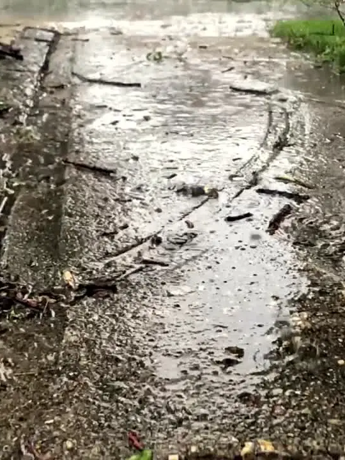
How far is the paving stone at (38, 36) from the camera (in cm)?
622.3
